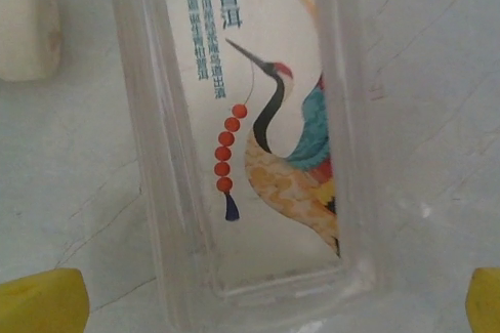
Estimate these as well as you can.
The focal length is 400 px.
<question>After turning the picture upside down, would the cream cap at (3, 18) end up nearer the bottom edge than the crane-label bottle at (249, 117)?</question>
<answer>yes</answer>
<question>To find the cream cap at (3, 18) in the image after spotting the crane-label bottle at (249, 117), should I look left or right?</question>
<answer>left</answer>
<question>To set a cup down right next to the cream cap at (3, 18), which side of the image should it go on, left or right?</question>
<answer>left</answer>
<question>If the photo were flipped upside down, which of the cream cap at (3, 18) or the crane-label bottle at (249, 117) would end up nearer the top edge?</question>
<answer>the crane-label bottle</answer>
